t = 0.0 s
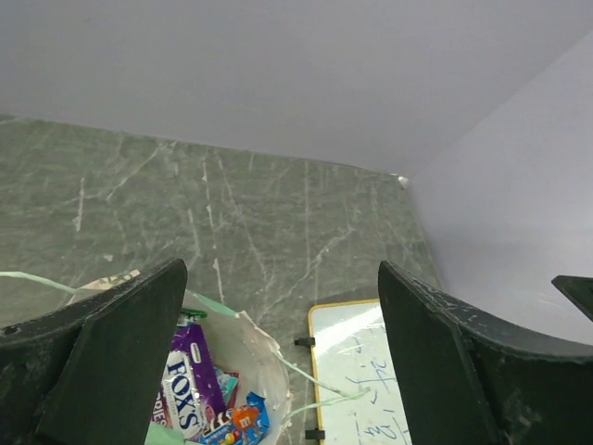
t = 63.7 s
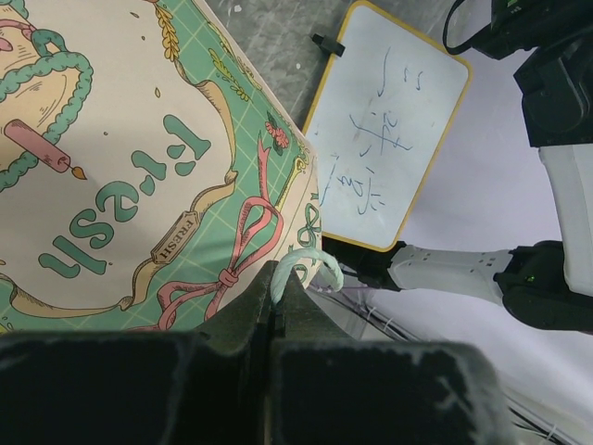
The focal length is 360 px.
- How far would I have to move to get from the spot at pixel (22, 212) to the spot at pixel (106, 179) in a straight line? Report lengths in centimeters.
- 3.0 cm
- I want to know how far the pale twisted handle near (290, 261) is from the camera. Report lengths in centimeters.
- 13.8 cm
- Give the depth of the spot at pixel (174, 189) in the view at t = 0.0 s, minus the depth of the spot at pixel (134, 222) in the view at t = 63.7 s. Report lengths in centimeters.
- 56.1 cm
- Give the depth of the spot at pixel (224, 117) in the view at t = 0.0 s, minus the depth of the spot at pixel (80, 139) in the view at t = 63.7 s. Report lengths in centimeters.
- 61.5 cm
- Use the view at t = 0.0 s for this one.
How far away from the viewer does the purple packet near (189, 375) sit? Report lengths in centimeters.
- 41.0 cm
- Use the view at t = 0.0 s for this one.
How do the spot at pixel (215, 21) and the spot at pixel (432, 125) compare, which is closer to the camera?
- the spot at pixel (215, 21)
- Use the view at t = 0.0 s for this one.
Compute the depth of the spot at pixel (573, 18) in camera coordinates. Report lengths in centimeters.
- 69.7 cm
